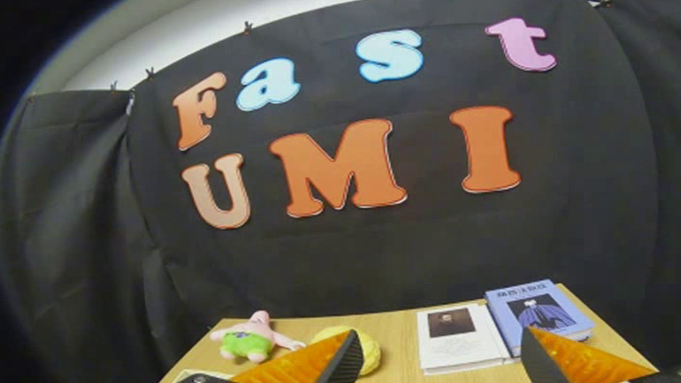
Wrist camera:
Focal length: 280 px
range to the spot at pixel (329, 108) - 76.9 centimetres
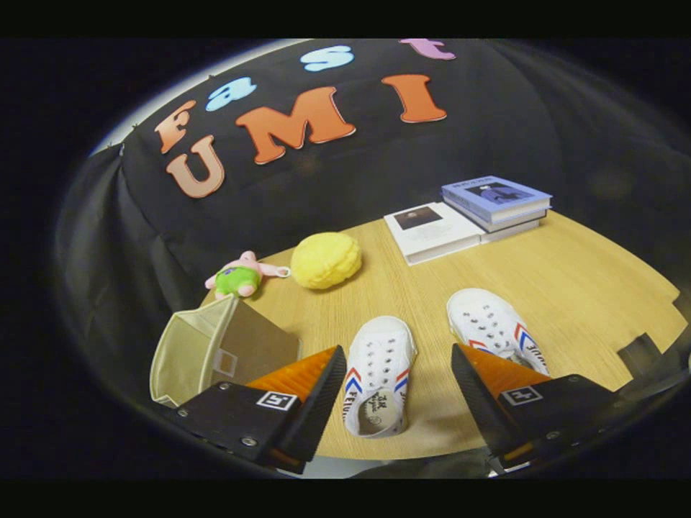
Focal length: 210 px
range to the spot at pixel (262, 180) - 66.1 centimetres
